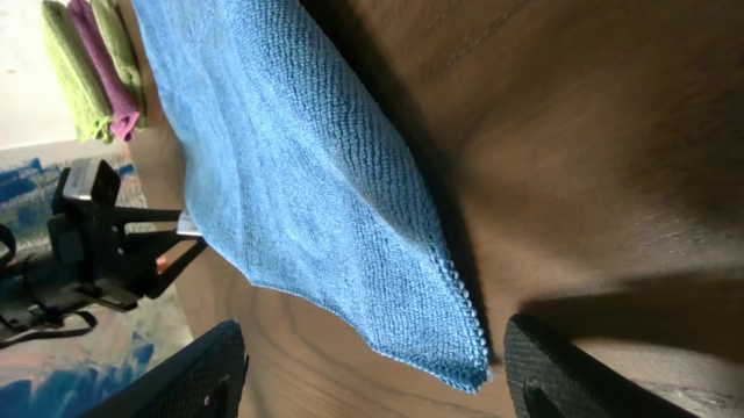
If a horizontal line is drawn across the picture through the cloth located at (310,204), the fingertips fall below it.
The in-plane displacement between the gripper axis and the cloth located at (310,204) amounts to 2.2 cm left and 1.1 cm up.
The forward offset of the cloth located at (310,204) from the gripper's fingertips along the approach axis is 6.1 cm.
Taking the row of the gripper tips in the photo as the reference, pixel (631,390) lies below it.
